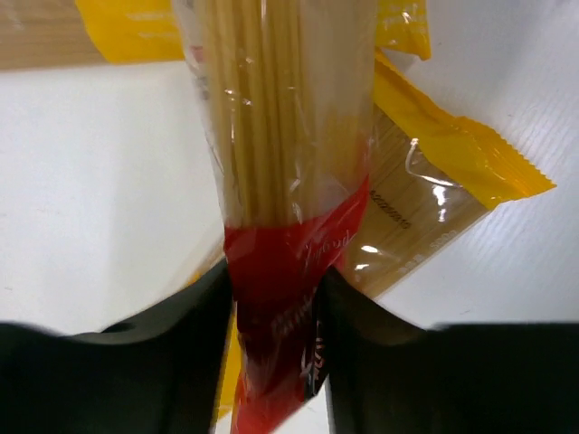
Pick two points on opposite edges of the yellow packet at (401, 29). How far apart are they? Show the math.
Real span ≈ 1.9 cm
Endpoints: (377, 29), (427, 29)
Span in the image = 427 - 377 = 50 px
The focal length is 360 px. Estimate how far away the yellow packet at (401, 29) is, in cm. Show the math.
Depth = focal length * real span / span in the image = 360 * 1.9 / 50 = 13.7 cm
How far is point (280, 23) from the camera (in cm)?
10.3
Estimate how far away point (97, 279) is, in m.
0.252
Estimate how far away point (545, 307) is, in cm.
18.3
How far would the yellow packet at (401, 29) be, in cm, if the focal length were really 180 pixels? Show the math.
Depth = focal length * real span / span in the image = 180 * 1.9 / 50 = 6.8 cm
